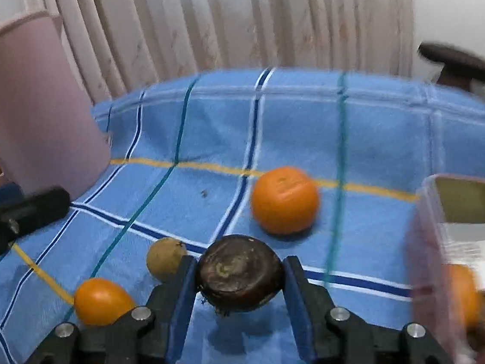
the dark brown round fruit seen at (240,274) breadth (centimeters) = 4
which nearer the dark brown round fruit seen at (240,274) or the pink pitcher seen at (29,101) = dark brown round fruit
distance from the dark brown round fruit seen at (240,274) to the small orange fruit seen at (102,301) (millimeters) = 84
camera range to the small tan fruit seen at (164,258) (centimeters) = 15
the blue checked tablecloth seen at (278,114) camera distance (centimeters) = 22
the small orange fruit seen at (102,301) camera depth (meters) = 0.13
